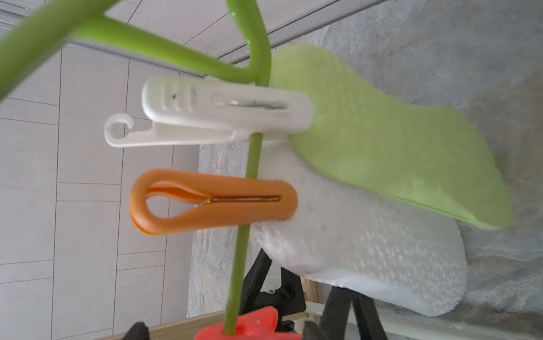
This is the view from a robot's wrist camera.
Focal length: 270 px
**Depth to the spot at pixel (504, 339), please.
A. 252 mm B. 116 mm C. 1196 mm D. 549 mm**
A

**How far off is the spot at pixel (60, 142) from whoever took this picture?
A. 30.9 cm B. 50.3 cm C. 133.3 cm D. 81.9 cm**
B

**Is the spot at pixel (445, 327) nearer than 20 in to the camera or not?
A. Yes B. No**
A

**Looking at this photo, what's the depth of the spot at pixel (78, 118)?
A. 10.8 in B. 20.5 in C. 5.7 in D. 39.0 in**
B

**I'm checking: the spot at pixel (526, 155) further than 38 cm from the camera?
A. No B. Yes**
A

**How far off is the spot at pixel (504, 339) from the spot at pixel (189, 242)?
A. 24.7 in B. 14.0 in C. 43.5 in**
A

